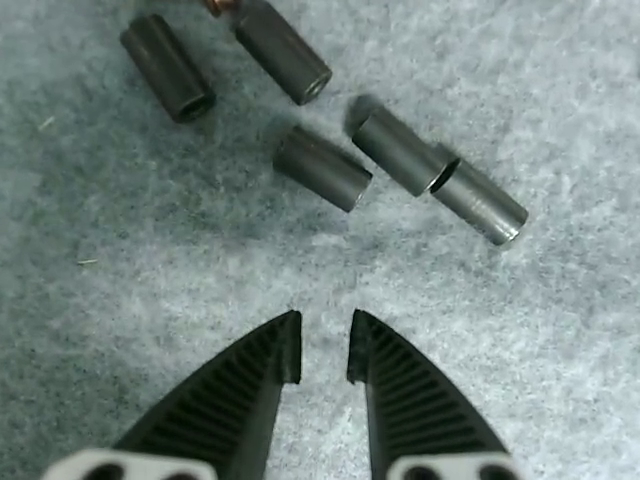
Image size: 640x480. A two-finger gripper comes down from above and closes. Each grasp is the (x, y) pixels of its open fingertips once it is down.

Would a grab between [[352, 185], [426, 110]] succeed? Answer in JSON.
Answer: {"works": false, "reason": "blocked"}

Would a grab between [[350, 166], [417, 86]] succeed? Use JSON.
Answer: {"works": false, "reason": "blocked"}

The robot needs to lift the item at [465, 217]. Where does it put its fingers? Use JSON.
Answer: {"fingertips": [[406, 226], [465, 133]]}

